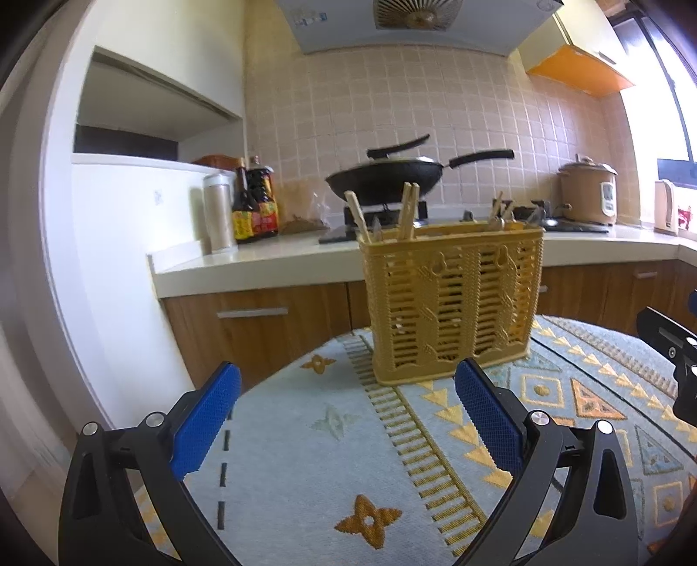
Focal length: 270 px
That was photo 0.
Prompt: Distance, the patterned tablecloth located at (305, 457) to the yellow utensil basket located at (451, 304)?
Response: 18.4 centimetres

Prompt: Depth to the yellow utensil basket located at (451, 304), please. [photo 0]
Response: 23.1 centimetres

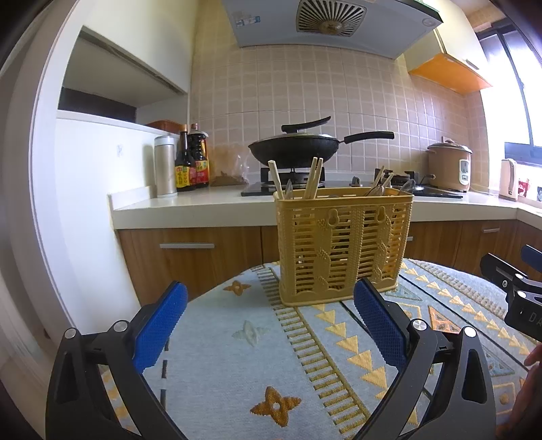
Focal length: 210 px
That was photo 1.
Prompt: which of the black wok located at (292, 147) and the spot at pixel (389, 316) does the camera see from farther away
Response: the black wok located at (292, 147)

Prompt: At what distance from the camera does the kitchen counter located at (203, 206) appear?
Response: 42.1 centimetres

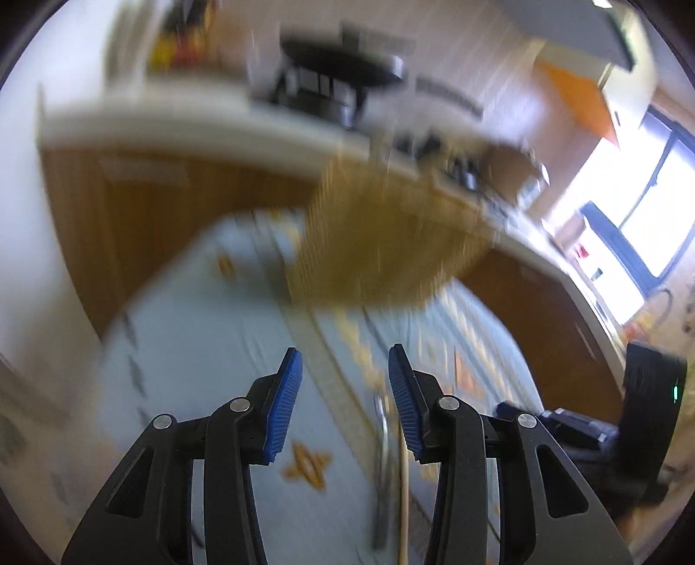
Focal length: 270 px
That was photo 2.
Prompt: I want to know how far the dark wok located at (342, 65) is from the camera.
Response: 37.5 centimetres

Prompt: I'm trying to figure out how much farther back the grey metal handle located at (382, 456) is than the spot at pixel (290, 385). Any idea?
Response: 10.1 centimetres

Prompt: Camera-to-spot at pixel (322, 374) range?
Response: 23.0 centimetres

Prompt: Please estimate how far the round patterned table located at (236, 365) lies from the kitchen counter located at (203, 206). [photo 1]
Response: 32.4 centimetres

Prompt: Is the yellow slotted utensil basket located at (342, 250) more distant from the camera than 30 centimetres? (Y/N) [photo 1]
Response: N

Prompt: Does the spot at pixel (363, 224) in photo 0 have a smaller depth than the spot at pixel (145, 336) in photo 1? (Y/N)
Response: N

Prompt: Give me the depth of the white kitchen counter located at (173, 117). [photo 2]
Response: 21.9 centimetres

